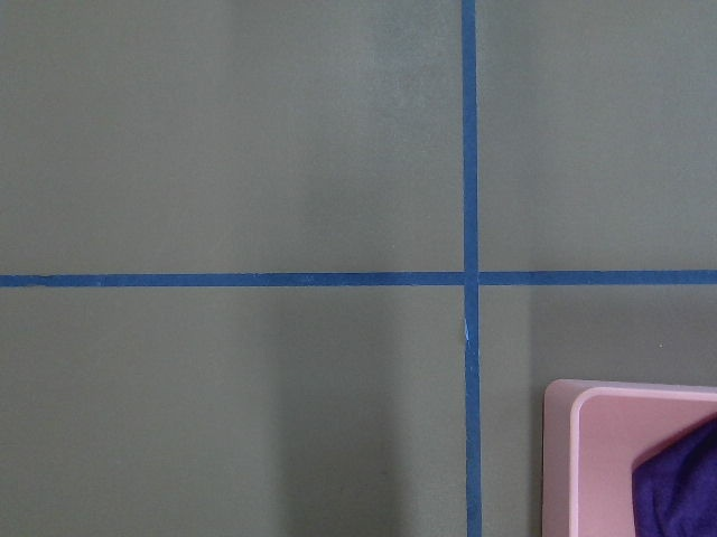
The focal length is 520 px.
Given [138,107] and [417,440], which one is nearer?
[417,440]

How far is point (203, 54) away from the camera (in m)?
0.416

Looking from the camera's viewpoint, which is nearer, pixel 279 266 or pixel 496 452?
pixel 496 452

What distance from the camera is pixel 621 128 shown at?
14.58 inches

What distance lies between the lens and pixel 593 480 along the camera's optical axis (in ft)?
1.157

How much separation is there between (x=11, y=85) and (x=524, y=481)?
1.692 feet

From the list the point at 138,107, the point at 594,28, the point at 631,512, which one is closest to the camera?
the point at 631,512

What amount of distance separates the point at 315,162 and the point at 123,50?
19.0cm

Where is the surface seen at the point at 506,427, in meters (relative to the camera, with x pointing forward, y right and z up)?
(0.365, 0.104, -0.114)

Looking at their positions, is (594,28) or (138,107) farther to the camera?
(138,107)

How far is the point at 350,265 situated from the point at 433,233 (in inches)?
2.60

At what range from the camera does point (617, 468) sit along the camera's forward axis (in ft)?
1.153

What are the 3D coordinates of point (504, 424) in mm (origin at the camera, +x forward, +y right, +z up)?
(365, 102, -111)

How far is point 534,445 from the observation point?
14.25 inches

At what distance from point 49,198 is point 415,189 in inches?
11.72

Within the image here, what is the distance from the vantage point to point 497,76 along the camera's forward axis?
38.4 centimetres

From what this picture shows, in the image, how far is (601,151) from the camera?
14.60 inches

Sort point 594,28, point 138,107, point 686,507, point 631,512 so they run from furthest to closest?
point 138,107, point 594,28, point 631,512, point 686,507

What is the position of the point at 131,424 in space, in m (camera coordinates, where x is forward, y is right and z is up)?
(0.400, -0.176, -0.122)

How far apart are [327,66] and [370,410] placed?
26.3 cm

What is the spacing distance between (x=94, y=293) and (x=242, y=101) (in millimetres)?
193

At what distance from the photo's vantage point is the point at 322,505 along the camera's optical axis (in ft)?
1.238

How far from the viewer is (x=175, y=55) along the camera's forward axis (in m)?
0.419
